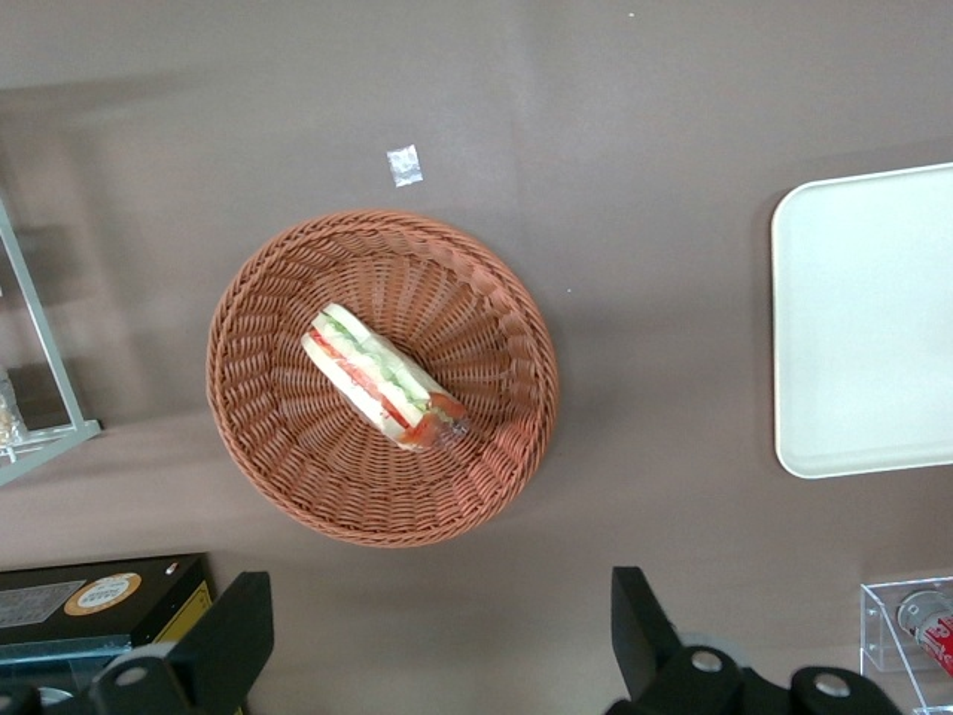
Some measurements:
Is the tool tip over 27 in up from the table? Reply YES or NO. NO
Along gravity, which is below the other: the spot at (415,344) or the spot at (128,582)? The spot at (415,344)
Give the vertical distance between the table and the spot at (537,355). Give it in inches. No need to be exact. Approximately 2 in
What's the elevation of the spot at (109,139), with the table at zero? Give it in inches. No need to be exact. Approximately 0 in
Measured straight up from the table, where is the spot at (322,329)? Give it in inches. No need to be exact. Approximately 2 in
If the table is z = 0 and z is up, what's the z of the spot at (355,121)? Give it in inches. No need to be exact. Approximately 0 in
